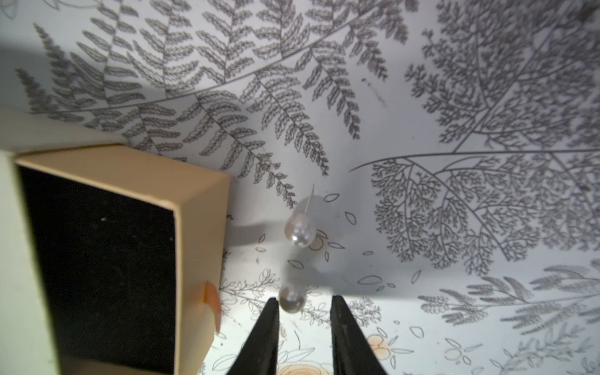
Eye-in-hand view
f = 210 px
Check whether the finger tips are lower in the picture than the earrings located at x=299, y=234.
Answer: yes
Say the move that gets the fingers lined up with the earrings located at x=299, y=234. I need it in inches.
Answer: 0.1 inches to the left; 1.3 inches up
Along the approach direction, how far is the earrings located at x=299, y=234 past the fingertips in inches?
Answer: 0.3 inches
